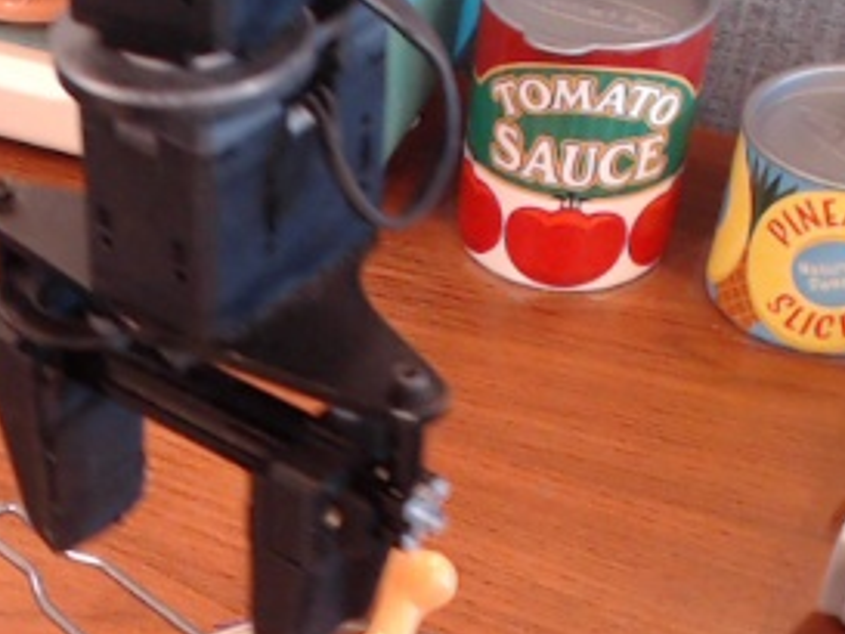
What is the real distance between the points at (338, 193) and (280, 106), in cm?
2.6
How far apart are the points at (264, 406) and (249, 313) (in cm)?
1.9
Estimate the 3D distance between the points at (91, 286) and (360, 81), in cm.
5.5
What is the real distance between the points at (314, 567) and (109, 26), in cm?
9.1
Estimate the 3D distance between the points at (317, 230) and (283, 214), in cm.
1.1
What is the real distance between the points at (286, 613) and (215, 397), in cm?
3.9
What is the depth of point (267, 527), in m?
0.308
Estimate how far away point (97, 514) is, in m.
0.368
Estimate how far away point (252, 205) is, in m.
0.291
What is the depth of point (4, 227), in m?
0.328
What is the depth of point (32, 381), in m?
0.335
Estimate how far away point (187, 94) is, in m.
0.268
